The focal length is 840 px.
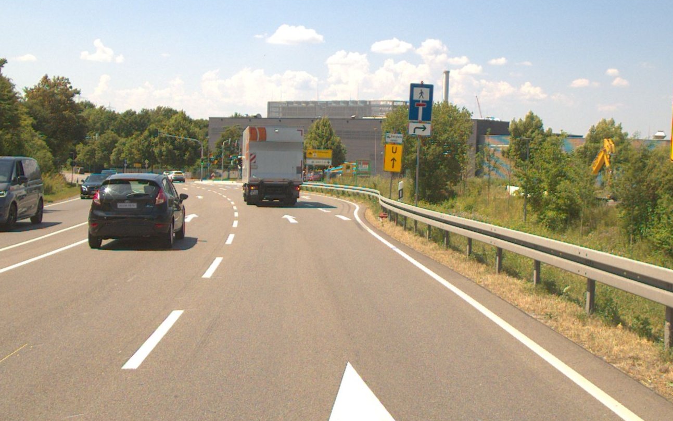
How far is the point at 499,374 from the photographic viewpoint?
6577 mm

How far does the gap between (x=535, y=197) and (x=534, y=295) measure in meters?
33.7

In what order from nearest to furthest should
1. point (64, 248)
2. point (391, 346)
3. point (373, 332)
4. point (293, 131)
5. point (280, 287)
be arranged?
point (391, 346), point (373, 332), point (280, 287), point (64, 248), point (293, 131)

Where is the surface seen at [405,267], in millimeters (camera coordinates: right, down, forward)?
(1142, 906, 14041)

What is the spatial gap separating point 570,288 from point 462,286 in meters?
1.48

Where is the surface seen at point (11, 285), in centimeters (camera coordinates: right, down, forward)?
(-441, 97, 1141)

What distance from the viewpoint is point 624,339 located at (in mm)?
8043

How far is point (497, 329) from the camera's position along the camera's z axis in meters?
8.50

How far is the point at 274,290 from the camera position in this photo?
1120 cm

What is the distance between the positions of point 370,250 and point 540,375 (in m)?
10.5

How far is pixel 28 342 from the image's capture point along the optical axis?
7.79 metres

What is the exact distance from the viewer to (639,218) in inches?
1379

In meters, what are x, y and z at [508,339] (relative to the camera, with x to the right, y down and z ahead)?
(1.63, 1.17, 8.07)

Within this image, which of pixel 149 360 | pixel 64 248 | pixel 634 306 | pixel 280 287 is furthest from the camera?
pixel 64 248

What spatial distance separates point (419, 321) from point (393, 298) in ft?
5.65

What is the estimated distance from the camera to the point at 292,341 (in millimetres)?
7858

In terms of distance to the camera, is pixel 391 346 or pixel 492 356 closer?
pixel 492 356

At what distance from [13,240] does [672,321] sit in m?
14.4

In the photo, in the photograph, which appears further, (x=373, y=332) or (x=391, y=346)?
(x=373, y=332)

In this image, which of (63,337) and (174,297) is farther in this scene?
(174,297)

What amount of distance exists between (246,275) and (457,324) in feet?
15.8

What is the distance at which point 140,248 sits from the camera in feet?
55.9

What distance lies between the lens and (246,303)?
10.2 metres
